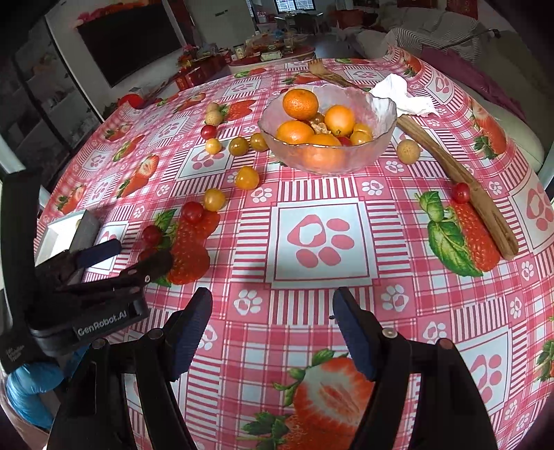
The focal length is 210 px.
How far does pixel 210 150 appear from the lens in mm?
234

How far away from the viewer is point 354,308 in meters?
0.090

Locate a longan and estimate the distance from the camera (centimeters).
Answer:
[409, 151], 15.5 centimeters

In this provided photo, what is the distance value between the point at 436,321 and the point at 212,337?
153 mm

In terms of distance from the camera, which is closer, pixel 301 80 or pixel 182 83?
pixel 301 80

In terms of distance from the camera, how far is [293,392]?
0.337ft

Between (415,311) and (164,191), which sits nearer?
(415,311)

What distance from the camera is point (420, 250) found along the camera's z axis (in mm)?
127

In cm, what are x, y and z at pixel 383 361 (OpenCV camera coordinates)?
(4.0, 4.5, 5.9)

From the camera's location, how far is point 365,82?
28.2 cm

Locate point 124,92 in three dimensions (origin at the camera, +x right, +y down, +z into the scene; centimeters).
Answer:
(-172.1, -168.5, 160.2)

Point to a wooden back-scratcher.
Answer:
(457, 173)

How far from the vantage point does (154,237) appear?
177 millimetres

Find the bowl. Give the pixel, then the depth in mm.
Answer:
(381, 114), 166 mm

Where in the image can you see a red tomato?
(461,192)

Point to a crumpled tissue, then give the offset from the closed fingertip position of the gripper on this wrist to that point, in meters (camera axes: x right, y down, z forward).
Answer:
(405,97), offset (0.162, -0.206, 0.050)

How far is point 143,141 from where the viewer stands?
34.9cm

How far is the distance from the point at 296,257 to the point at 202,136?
0.218 m

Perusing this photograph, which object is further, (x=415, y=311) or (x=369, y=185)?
(x=369, y=185)

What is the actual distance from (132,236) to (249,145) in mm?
168

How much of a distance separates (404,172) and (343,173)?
0.216 feet

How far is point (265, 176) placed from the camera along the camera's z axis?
19.9 cm
